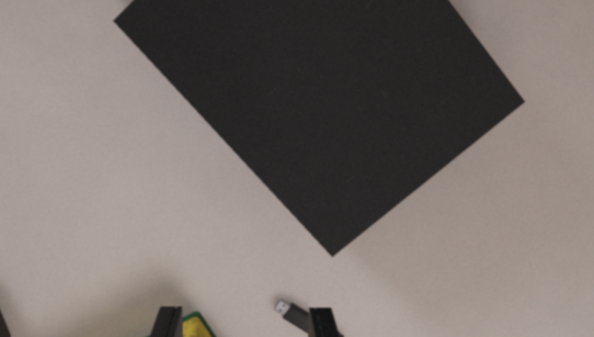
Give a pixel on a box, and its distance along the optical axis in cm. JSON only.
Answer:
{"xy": [321, 63], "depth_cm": 22.1}

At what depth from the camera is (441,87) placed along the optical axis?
228mm

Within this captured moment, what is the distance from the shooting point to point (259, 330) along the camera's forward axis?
30.1 centimetres

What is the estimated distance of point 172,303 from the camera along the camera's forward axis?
0.292 m

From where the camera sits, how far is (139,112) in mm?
264

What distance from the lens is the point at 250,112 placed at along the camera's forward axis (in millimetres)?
222

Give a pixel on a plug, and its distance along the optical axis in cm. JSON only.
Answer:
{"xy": [295, 315], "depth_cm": 29.5}

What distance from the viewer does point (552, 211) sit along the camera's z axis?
0.985ft

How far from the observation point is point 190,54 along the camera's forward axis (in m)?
0.214

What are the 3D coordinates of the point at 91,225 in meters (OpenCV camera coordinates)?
(-0.115, 0.032, 0.276)

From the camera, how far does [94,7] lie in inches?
9.82

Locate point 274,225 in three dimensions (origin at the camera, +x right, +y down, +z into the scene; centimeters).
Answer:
(-1.3, 3.2, 28.6)
